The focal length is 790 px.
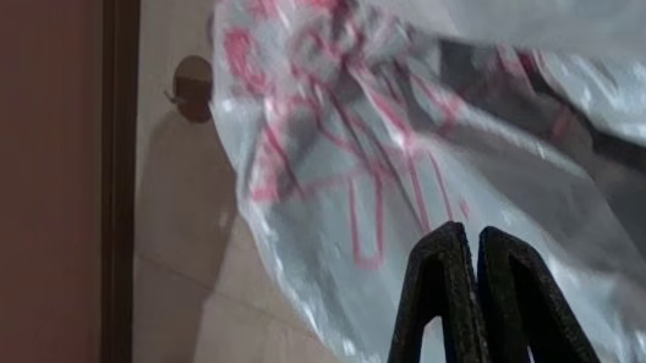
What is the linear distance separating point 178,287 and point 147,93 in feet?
0.62

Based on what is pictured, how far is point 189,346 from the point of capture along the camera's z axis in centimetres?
79.5

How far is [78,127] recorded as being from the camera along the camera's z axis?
778mm

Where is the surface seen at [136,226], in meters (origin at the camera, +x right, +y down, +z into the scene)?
(-0.189, 0.048, 0.829)

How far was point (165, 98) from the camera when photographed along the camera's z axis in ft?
2.50

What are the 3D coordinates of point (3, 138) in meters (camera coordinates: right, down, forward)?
(-0.277, -0.035, 0.728)

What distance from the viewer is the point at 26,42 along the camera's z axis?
724 mm

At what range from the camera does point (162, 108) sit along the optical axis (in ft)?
2.51

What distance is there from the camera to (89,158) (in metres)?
0.79

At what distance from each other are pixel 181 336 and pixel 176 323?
0.048 feet

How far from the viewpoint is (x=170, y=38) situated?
2.455 feet

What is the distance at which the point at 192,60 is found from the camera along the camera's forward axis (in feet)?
2.42

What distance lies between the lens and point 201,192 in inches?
29.49

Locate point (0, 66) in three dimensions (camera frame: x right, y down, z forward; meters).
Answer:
(-0.270, -0.094, 0.712)
